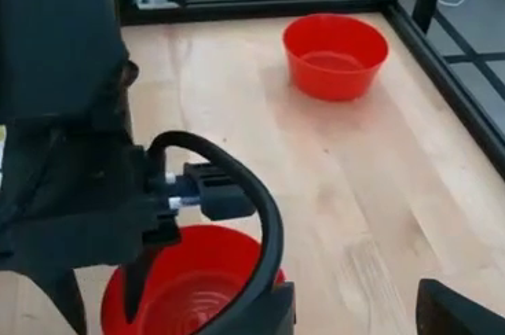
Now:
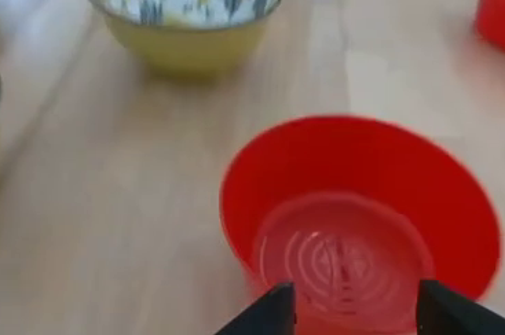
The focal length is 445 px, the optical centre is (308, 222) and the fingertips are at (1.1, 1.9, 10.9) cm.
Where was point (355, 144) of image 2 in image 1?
[193, 245]
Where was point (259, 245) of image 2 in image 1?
[135, 331]
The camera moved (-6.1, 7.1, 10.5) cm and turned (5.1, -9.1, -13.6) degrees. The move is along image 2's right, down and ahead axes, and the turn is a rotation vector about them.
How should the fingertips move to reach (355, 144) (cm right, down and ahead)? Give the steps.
Match in image 1: (193, 245)
Lens distortion: small
With the camera's turn undone = (193, 245) rotated by (-5.1, 9.1, 13.6) degrees = (258, 265)
Shift in y = 265 - 144 = 121 px
Pixels from centre = 265 - 222 = 43 px
Depth = (focal length * move down - pixels from centre * move ahead) / shift = (445 * 7.1 - 43 * 10.5) / 121 = (3159.5 - 451.5) / 121 = 2708 / 121 = 22.4 cm
Right of the camera = (x - centre x) * depth / focal length = (355 - 308) * 22.4 / 445 = 2.4 cm
Down from the camera = (y - centre y) * depth / focal length = (144 - 222) * 22.4 / 445 = -3.9 cm
From the fingertips = (right, down, depth) - fingertips = (2.4, -3.9, 22.4) - (1.1, 1.9, 10.9) = (1.3, -5.8, 11.5) cm
Would closing now pinch that exact spot? no
